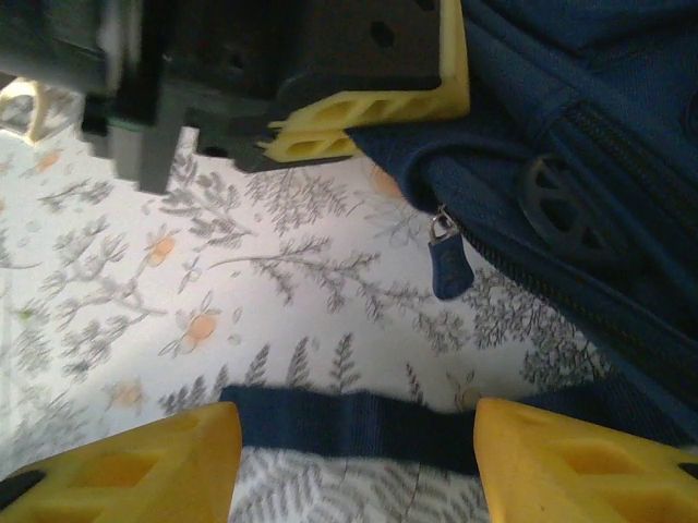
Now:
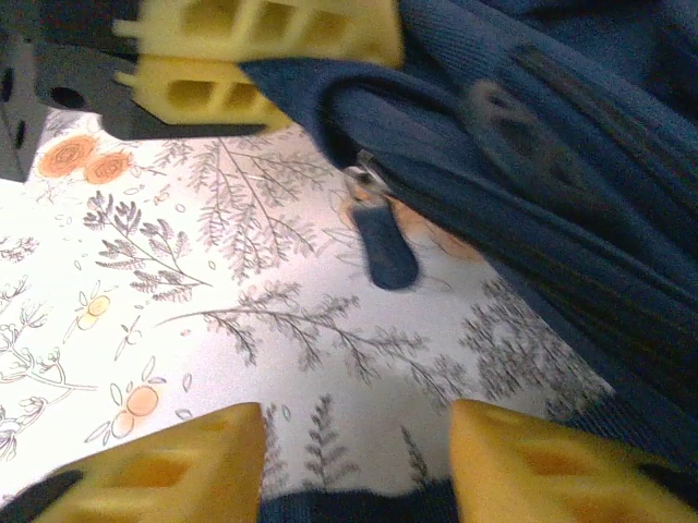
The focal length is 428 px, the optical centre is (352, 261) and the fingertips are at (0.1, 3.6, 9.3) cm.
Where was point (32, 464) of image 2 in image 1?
[119, 368]
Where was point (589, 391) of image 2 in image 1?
[562, 347]
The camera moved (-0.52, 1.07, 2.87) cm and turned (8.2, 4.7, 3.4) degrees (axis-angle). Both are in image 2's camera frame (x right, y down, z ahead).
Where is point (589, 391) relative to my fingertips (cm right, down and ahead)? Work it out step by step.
Match in image 1: (562, 347)
Lens distortion: small
Corrected for the turn = (562, 347) rotated by (-8.2, -4.7, -3.4) degrees = (533, 397)
Disparity in x = 533 − 589 = -56 px
Pixels from centre = 533 − 352 = 181 px
Depth = (focal length × move right − pixels from centre × move ahead) ÷ disparity = (428 × (-0.52) − 181 × 2.87) ÷ (-56) = (-222.56 − 519.47) ÷ (-56) = -742.03 ÷ (-56) = 13.3 cm
Right of the camera = (x − centre x) × depth ÷ focal length = (589 − 352) × 13.3 ÷ 428 = 7.4 cm
Down from the camera = (y − centre y) × depth ÷ focal length = (391 − 261) × 13.3 ÷ 428 = 4.0 cm
From the fingertips = (right, down, depth) − fingertips = (7.4, 4.0, 13.3) − (0.1, 3.6, 9.3) = (7.3, 0.4, 4.0) cm
Would the fingertips close on that exact spot? no
